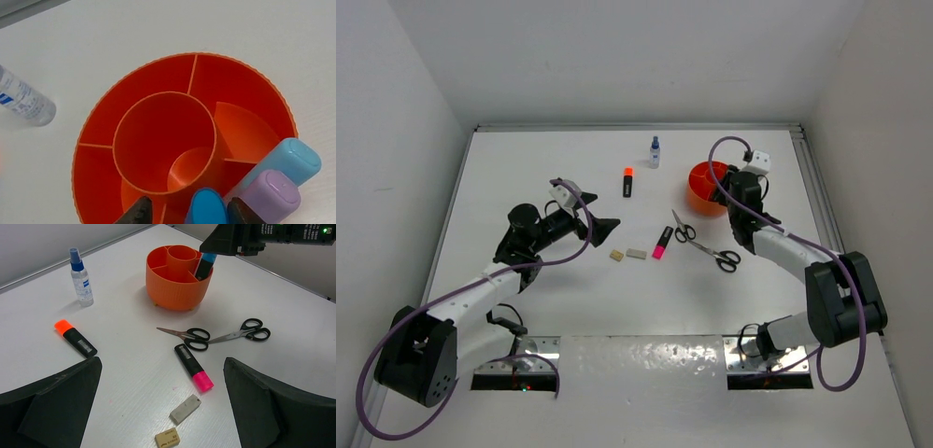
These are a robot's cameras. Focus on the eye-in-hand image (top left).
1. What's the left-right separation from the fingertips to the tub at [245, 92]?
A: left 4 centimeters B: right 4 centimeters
B
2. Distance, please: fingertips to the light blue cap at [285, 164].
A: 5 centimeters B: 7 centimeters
A
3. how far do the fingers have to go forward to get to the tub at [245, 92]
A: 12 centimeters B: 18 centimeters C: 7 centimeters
A
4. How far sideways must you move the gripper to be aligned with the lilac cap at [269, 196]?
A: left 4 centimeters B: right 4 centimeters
B
